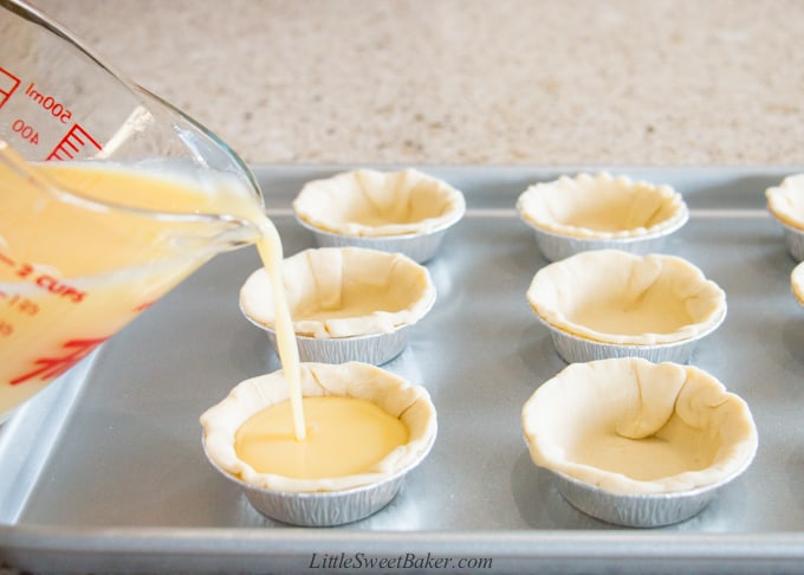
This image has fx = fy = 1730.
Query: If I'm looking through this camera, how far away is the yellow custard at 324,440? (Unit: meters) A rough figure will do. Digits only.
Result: 0.62
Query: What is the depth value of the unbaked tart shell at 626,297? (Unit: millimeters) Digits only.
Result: 735
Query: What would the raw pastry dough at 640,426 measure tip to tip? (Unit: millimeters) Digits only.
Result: 87
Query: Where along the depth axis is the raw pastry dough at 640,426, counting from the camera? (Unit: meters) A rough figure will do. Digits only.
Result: 0.64
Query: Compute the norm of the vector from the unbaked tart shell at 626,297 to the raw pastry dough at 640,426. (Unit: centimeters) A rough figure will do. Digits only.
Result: 10
